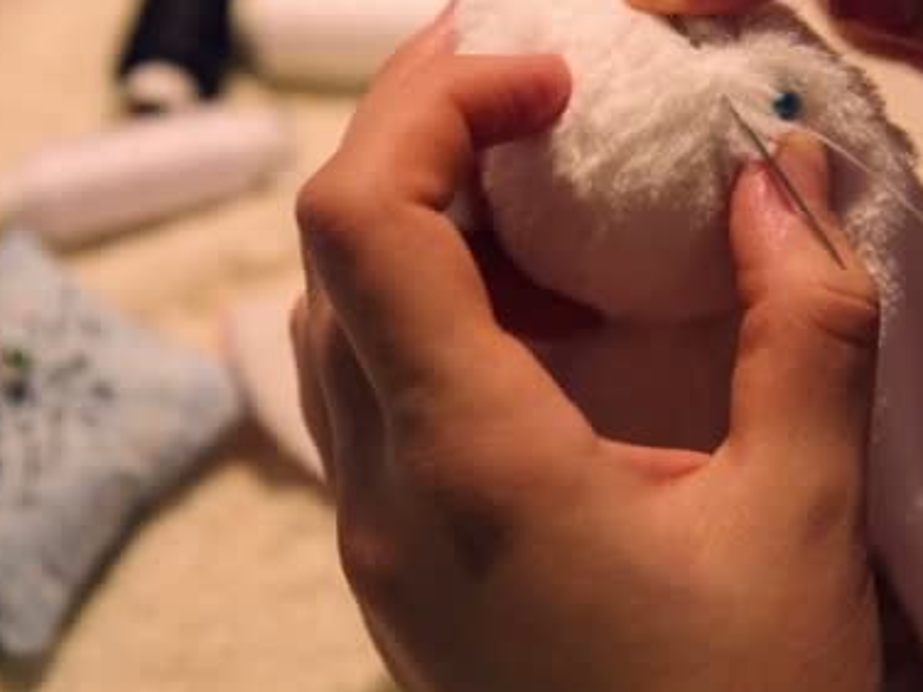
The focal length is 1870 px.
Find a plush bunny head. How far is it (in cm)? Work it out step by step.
Pixel: (659, 136)
Endpoints: (462, 47), (909, 175)
Span in pixels = √((909 − 462)² + (175 − 47)²) = 465 px
True span ≈ 6.1 cm
Depth = focal length × true span / span in pixels = 1870 × 6.1 / 465 = 24.5 cm
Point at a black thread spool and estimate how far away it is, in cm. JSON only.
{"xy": [185, 13], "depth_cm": 38.3}
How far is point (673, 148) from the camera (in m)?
0.240
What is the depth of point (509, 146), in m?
0.247
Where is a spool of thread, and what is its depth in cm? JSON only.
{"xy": [141, 173], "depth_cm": 35.9}
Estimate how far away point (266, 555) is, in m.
0.319
